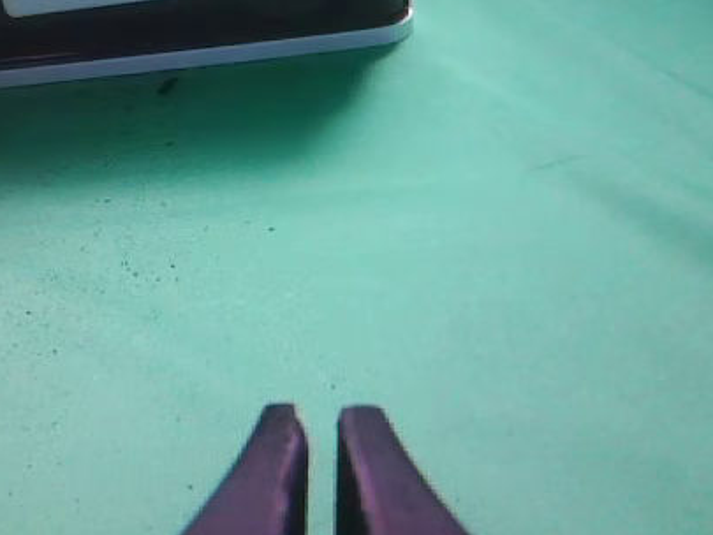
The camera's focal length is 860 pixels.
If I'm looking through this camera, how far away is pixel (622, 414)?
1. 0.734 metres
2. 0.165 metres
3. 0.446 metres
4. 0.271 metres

4

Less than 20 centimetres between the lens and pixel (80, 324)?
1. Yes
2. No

2

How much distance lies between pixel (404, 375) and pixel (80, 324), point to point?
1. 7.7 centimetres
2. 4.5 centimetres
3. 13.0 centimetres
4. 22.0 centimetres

3

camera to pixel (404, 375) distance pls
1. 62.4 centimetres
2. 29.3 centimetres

2

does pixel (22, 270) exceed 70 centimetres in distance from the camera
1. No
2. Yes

1

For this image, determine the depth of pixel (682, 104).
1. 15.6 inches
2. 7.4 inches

1

